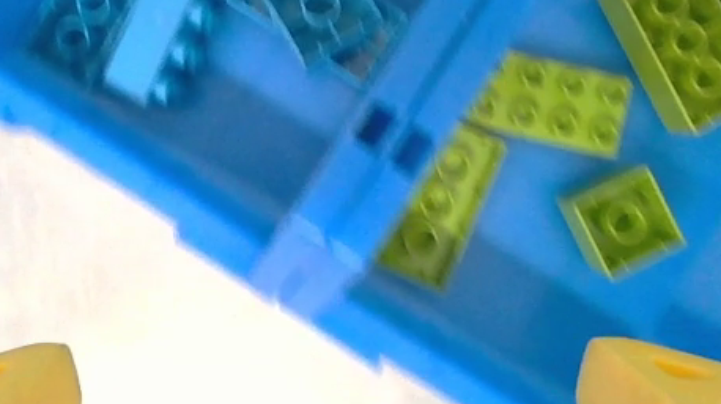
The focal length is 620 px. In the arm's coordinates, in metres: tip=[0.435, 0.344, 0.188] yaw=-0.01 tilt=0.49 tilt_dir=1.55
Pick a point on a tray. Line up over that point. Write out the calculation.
Tray: pixel (295, 250)
Spot straight below the gripper: (324, 282)
Offset right in the picture ≈ -0.008 m
Offset up in the picture ≈ 0.008 m
Picture right, in the arm's axes = (cos(yaw), sin(yaw)) = (cos(-0.01), sin(-0.01)) = (1.000, -0.010)
Picture up, in the arm's axes = (-sin(yaw), cos(yaw)) = (0.010, 1.000)
Move = offset right × picture right + offset up × picture up = -0.008 × (1.000, -0.010) + 0.008 × (0.010, 1.000) = (-0.008, 0.008) m
New position = tip + move = (0.435, 0.344) + (-0.008, 0.008) = (0.427, 0.352) m
Distance to move = √((-0.008)² + 0.008²) = 0.011 m
Already lined up (within 0.02 m)? 0.011 < 0.02, so yes
